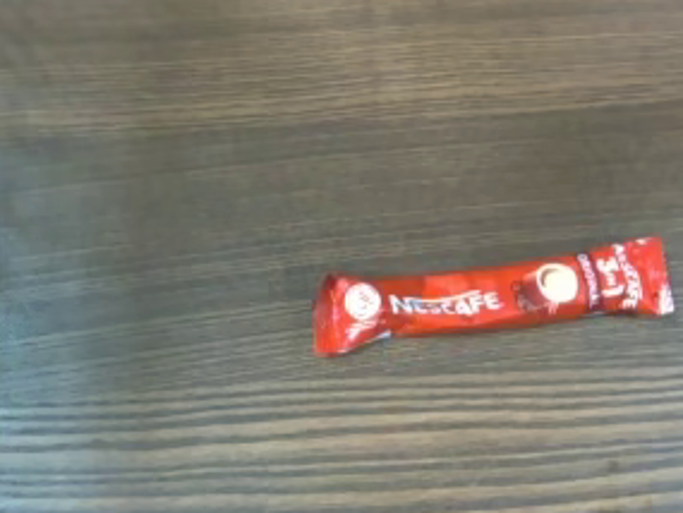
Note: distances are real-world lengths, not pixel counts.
The spot at column 243, row 343 and the spot at column 677, row 231 are 19.9 cm apart.
The camera sees the spot at column 677, row 231 at a depth of 34.9 cm.
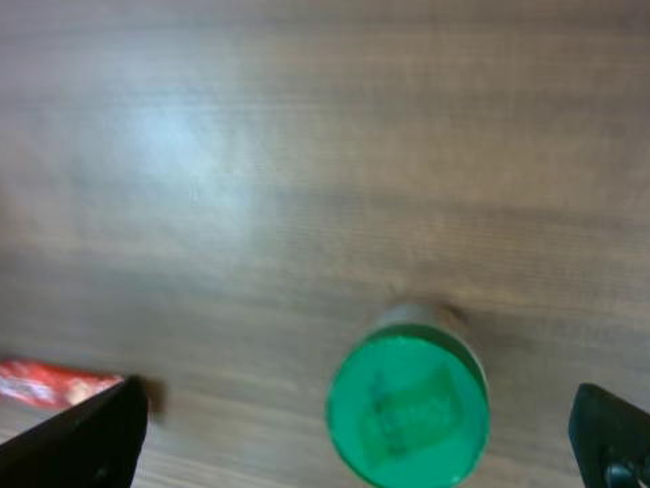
The spot at column 57, row 102 and the spot at column 299, row 445 are 29.0 cm apart.
The camera sees the spot at column 524, row 431 at a depth of 23.7 cm.
